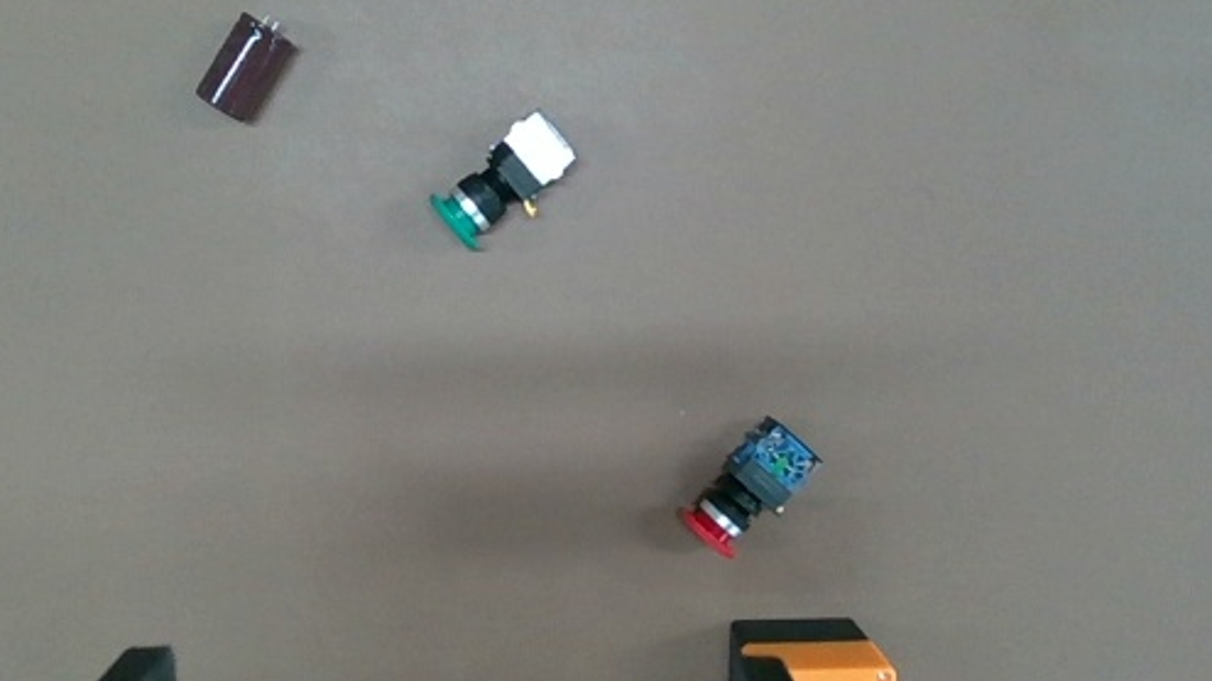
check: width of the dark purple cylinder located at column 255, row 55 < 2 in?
Yes
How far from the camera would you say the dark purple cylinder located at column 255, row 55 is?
49.7 cm
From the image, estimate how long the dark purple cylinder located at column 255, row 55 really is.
5.4 cm
